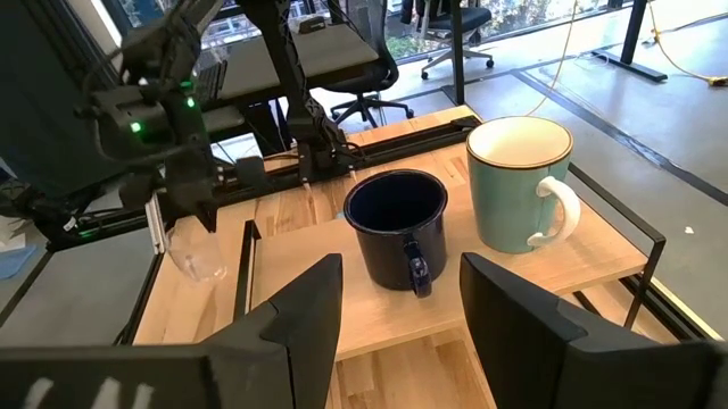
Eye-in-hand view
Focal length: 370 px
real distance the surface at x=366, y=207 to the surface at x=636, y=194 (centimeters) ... 208.5
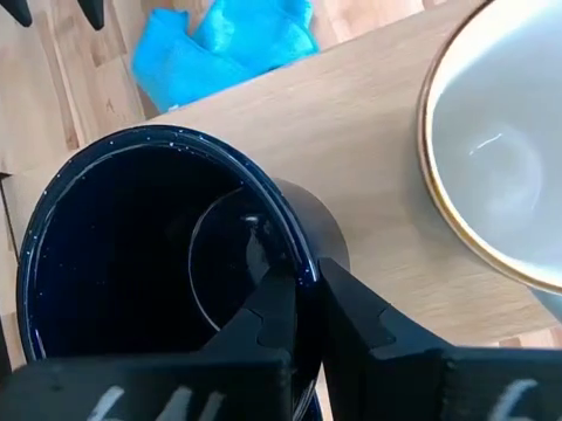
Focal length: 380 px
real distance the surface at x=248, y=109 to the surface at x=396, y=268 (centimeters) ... 13.4
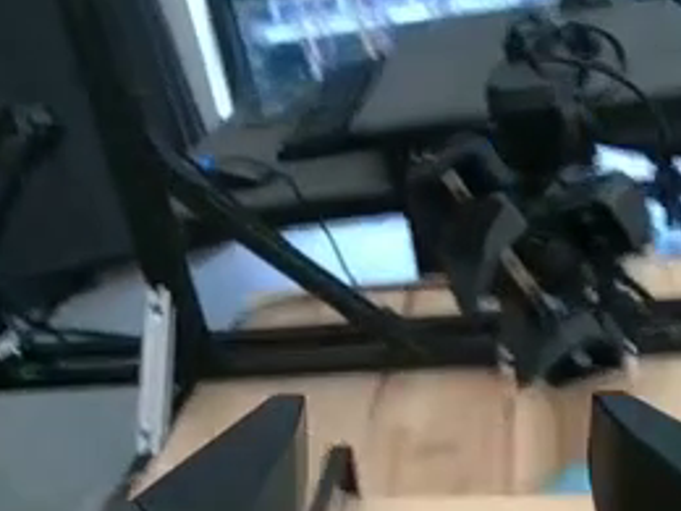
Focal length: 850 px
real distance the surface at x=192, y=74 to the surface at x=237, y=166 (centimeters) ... 268.9
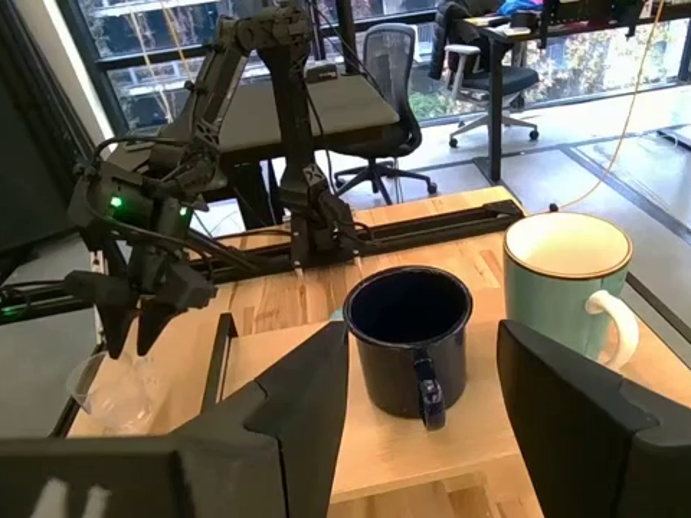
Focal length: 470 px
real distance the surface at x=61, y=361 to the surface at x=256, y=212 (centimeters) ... 153.9
